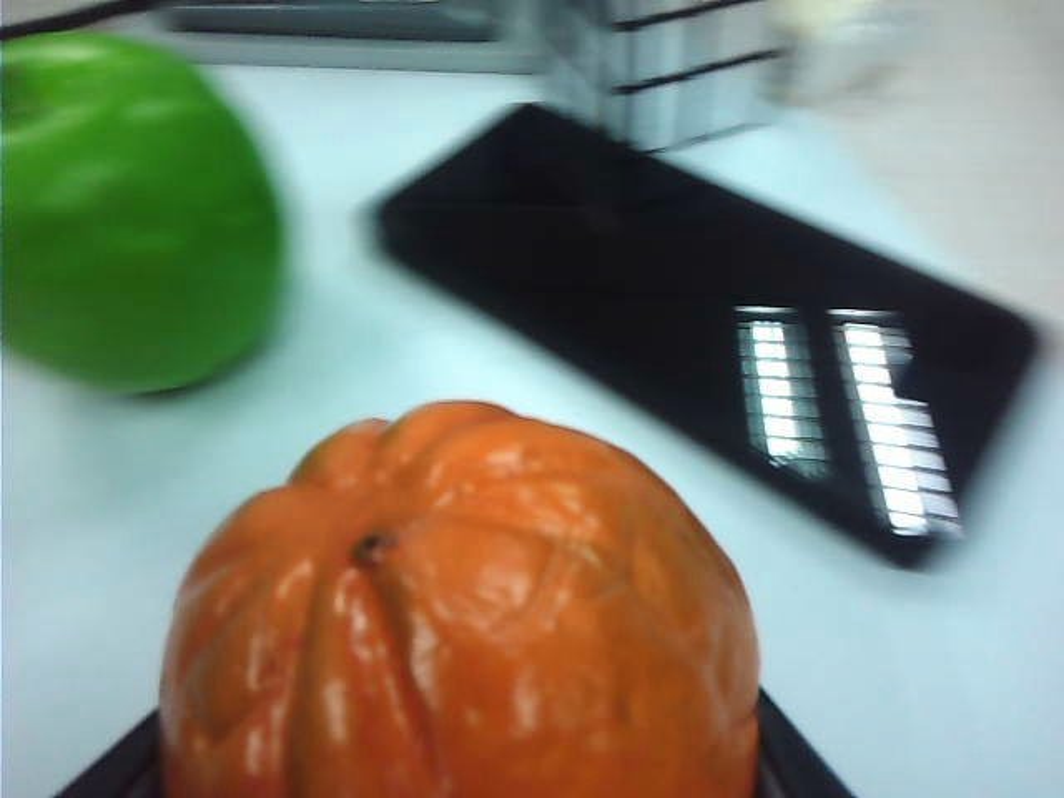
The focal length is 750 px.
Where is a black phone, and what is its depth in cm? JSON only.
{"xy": [715, 325], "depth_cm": 18.5}
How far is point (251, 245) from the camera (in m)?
0.17
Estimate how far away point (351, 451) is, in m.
0.10
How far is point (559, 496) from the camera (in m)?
0.08
